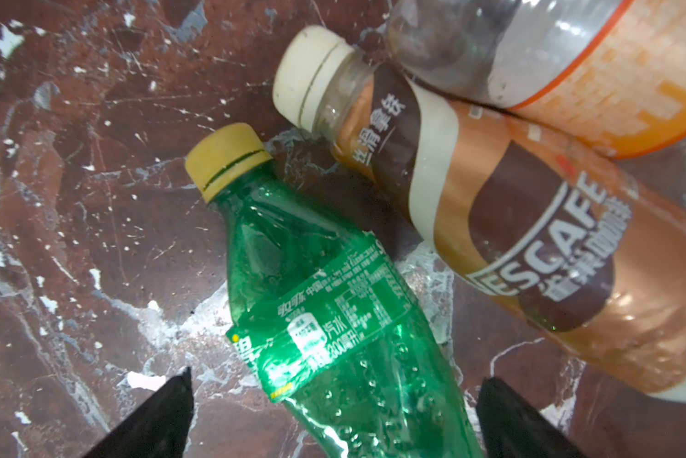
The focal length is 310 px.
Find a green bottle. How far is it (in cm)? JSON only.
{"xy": [331, 337], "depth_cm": 11.3}
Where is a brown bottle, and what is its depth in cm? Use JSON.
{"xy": [578, 249], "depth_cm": 8.5}
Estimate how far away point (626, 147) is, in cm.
9.5
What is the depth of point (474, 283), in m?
0.107
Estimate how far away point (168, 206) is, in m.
0.142
